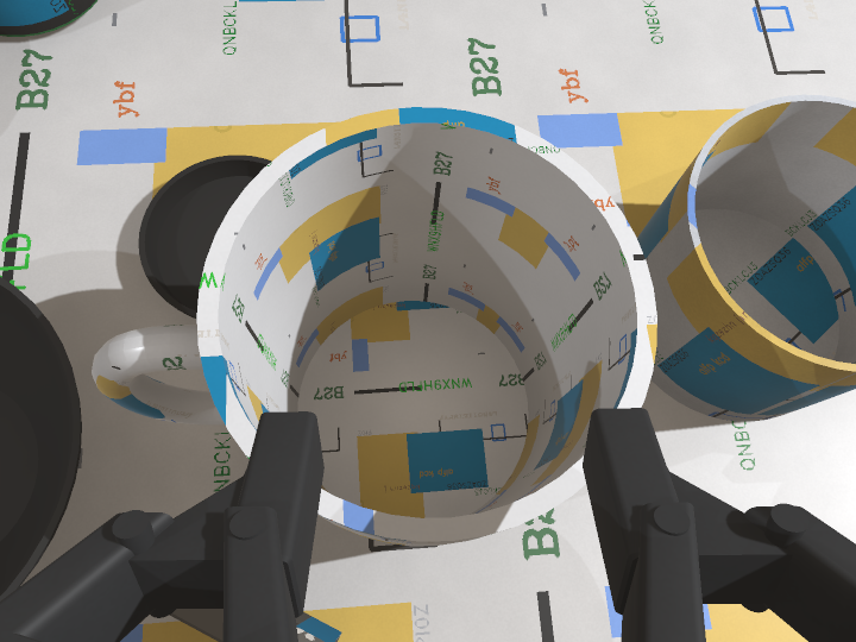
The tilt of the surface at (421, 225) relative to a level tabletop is 88 degrees.
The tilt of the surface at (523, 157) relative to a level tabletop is 90 degrees.
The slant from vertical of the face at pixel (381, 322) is 90 degrees.
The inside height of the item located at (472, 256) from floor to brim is 10.1 cm.
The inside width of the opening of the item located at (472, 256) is 8.4 cm.
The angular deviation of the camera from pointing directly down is 19 degrees.
